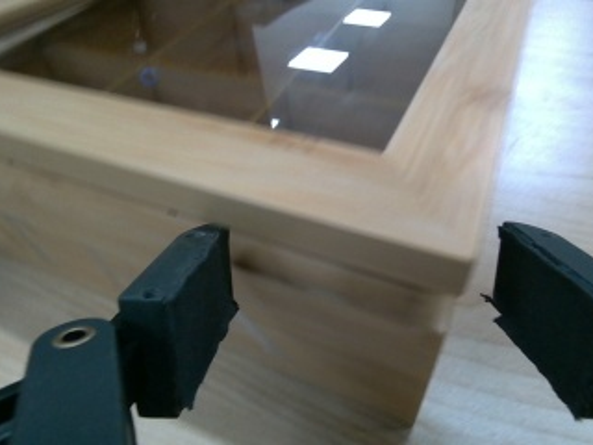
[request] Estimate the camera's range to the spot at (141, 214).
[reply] 10.3 cm
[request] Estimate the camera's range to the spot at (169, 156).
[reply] 9.0 cm
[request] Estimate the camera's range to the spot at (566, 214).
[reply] 18.9 cm
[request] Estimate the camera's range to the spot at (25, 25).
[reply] 20.7 cm
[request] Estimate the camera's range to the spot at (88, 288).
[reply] 19.9 cm
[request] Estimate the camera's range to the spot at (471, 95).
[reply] 9.7 cm
